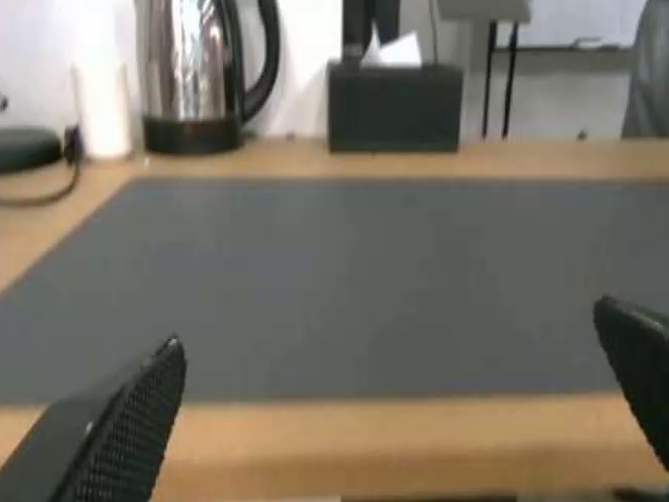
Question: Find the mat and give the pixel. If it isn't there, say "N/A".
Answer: (386, 271)

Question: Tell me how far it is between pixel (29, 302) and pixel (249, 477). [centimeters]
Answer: 21.8 cm

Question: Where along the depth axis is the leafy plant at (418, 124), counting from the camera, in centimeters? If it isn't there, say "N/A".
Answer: N/A

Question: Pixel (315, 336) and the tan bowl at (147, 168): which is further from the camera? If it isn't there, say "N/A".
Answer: N/A

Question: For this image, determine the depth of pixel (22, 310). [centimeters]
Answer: 33.5 cm

